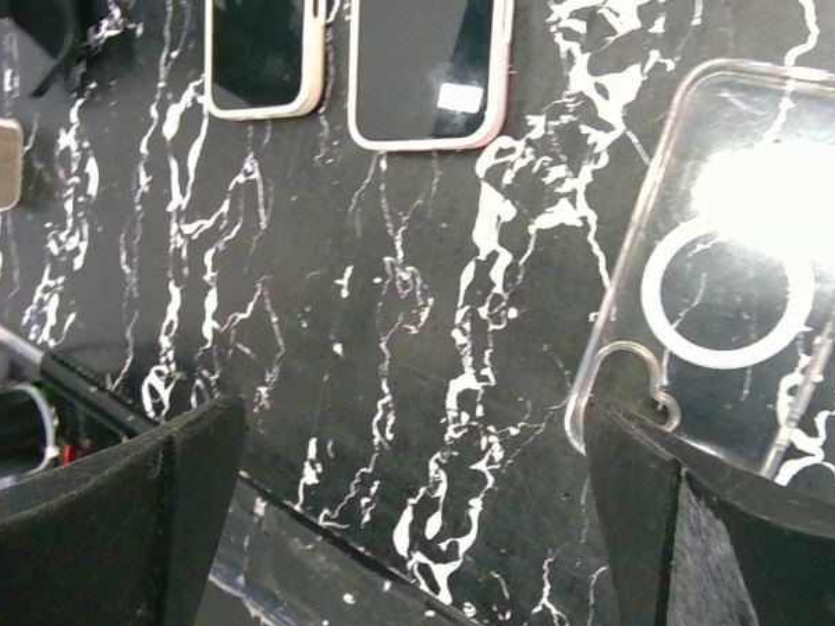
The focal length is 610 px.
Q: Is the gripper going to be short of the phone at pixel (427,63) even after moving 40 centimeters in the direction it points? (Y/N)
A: N
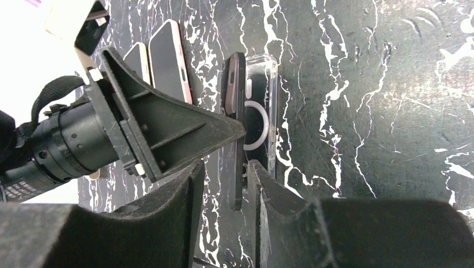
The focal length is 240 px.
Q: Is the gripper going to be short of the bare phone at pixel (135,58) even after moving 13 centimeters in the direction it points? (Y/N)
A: Y
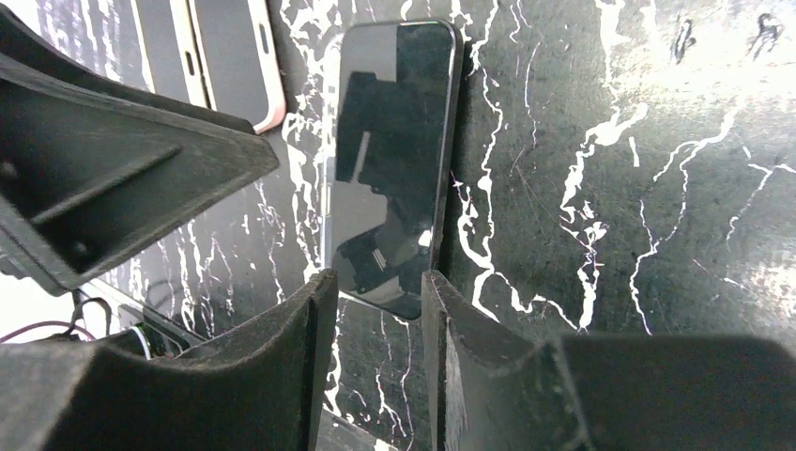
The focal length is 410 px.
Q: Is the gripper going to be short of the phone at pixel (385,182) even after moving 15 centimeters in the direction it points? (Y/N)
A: N
